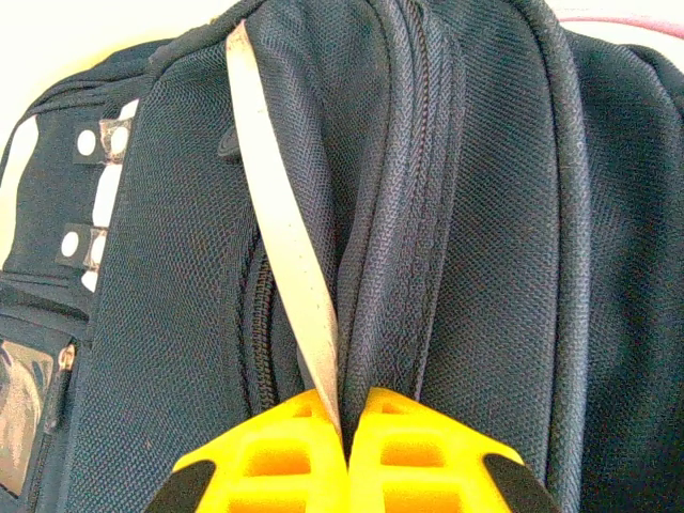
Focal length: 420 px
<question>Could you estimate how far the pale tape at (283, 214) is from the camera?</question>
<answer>3.5 in</answer>
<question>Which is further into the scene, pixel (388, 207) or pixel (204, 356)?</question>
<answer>pixel (204, 356)</answer>
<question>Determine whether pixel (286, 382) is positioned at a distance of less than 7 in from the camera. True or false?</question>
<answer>true</answer>
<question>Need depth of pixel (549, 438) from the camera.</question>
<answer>3.2 in</answer>
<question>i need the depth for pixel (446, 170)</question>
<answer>3.7 in</answer>
